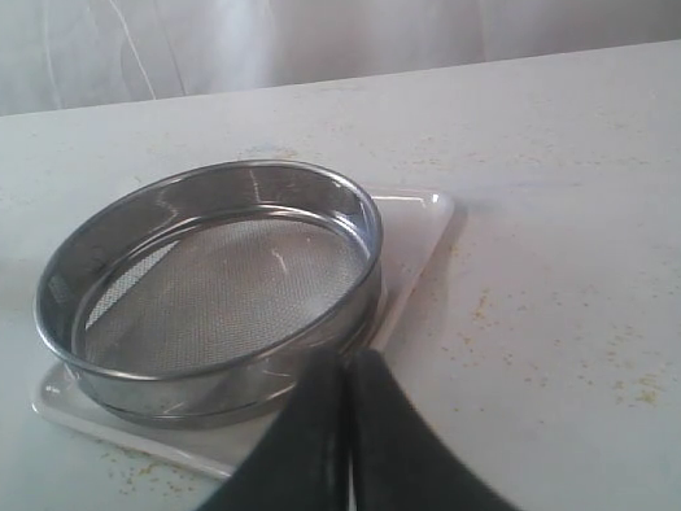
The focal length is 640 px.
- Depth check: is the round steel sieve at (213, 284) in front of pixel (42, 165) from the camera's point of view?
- Yes
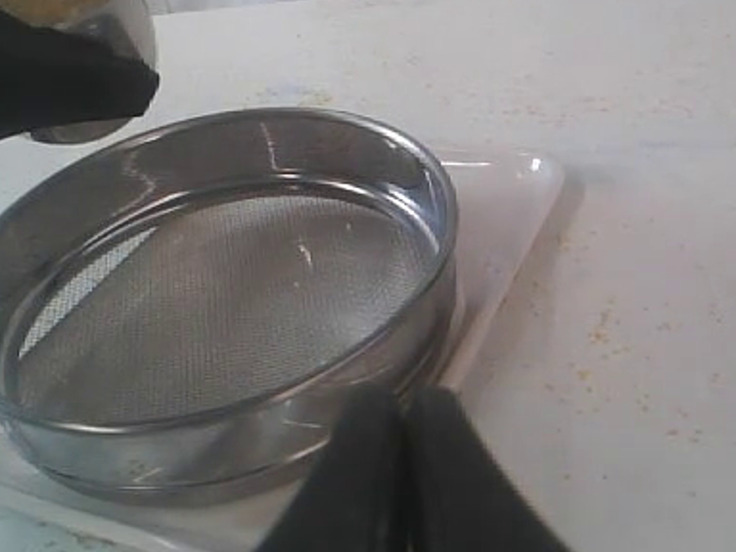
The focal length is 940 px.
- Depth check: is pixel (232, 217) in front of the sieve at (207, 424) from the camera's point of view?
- No
